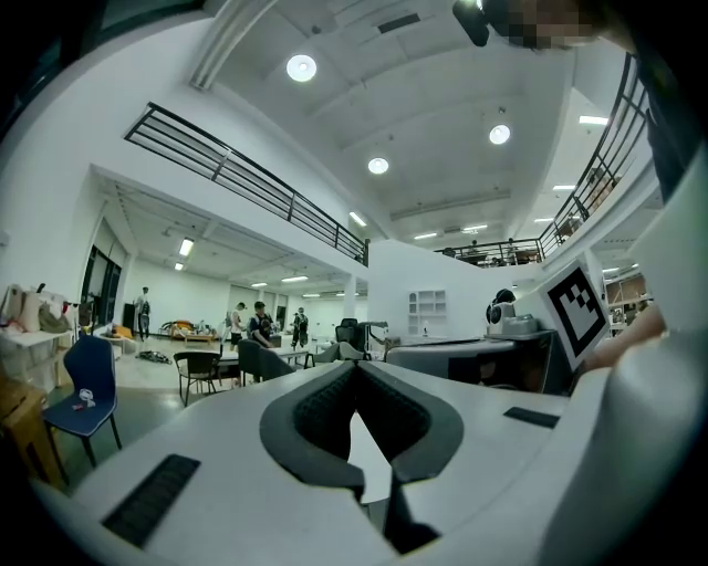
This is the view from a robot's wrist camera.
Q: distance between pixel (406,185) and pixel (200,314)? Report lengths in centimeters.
947.8 centimeters
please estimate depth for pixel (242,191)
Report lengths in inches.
99.2 inches
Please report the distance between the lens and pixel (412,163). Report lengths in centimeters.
492.1 centimeters
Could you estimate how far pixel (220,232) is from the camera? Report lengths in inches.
115.9 inches
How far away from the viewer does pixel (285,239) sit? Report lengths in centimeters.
304.0 centimeters
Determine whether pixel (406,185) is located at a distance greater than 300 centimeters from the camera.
yep
